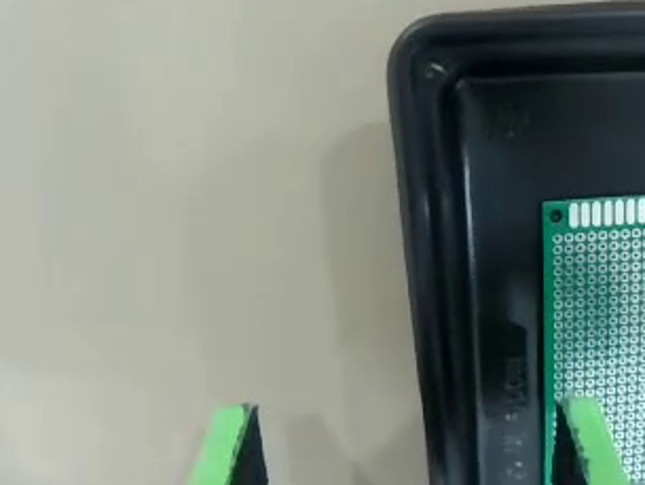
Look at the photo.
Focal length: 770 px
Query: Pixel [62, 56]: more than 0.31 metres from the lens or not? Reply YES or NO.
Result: NO
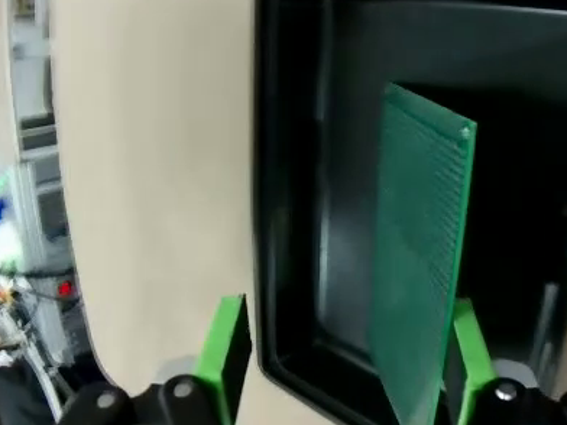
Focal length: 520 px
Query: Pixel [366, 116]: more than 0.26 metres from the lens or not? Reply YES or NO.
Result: NO
